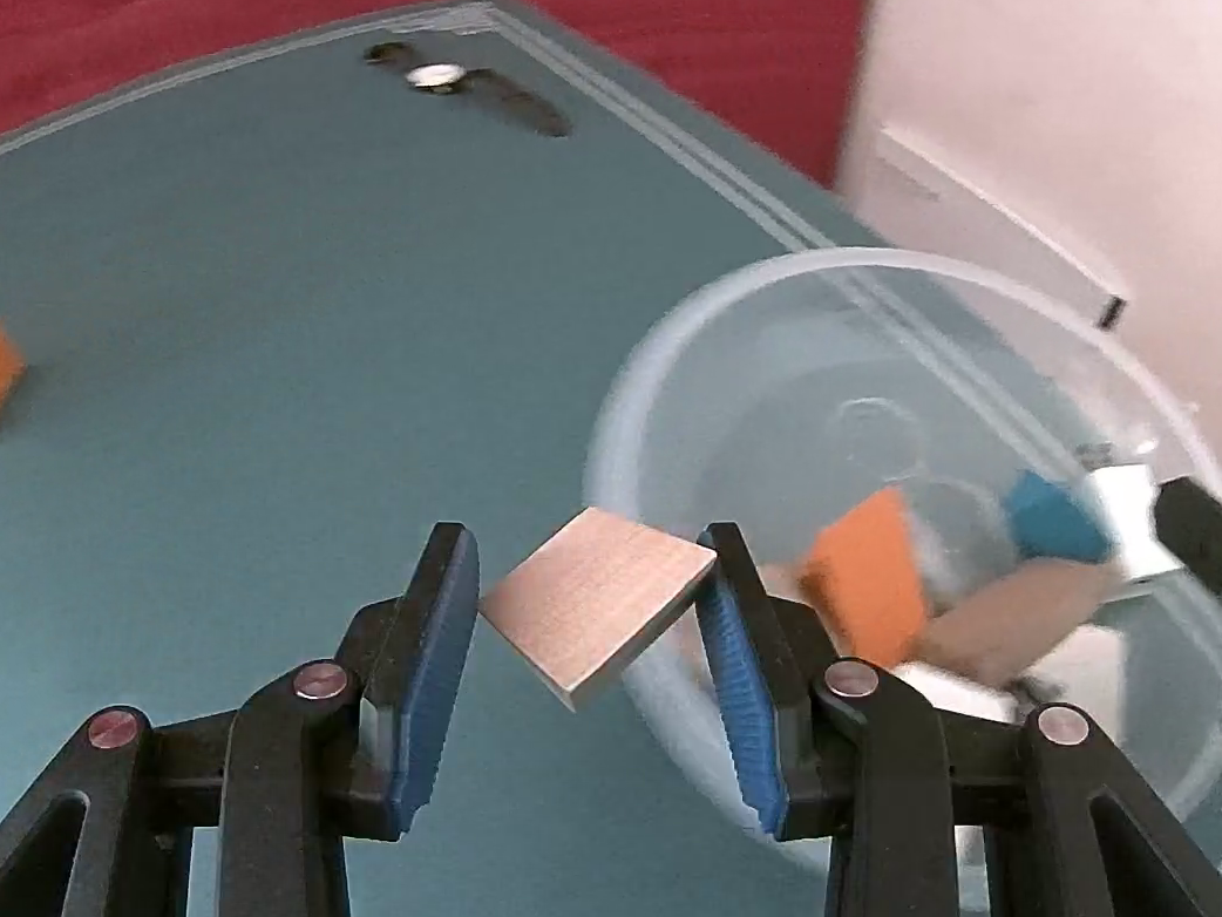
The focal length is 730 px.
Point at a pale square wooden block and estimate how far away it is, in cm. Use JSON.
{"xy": [604, 585], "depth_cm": 10.9}
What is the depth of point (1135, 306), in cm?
62.9
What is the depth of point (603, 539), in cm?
11.6
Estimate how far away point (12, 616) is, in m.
0.168
